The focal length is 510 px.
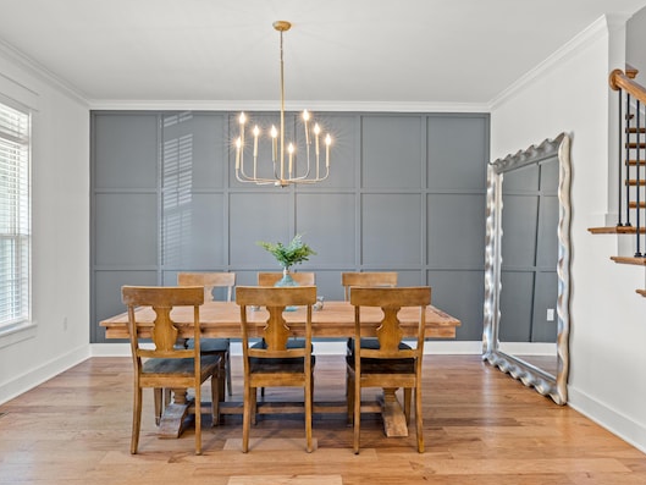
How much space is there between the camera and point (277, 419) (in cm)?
330

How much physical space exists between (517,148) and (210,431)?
11.4ft

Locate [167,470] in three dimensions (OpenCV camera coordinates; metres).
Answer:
(-0.79, 1.16, 2.60)

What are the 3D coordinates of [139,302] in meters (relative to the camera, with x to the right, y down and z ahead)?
(-0.96, 0.31, 2.68)

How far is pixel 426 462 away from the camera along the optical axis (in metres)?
2.71

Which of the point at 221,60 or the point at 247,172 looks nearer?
the point at 221,60

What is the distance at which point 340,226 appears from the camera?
5.27 meters

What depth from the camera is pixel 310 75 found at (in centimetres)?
434

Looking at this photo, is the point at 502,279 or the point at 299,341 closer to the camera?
the point at 299,341

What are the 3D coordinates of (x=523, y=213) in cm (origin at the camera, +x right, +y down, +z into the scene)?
(172, -25, 441)

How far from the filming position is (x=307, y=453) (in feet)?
9.16

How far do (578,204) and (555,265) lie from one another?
20.8 inches

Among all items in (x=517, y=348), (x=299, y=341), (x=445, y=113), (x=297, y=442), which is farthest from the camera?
(x=445, y=113)

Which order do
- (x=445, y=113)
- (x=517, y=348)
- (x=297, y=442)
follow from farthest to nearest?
(x=445, y=113) > (x=517, y=348) > (x=297, y=442)

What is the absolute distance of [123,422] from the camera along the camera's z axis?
328cm

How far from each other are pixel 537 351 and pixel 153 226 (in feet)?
12.3

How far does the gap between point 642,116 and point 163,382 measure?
3.64m

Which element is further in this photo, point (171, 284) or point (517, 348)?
point (171, 284)

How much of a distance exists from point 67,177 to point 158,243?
3.37 ft

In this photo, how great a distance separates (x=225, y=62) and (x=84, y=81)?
4.58 feet

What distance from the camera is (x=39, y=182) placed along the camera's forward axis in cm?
419

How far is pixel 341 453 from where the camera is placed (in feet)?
9.18

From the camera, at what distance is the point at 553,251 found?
12.8ft
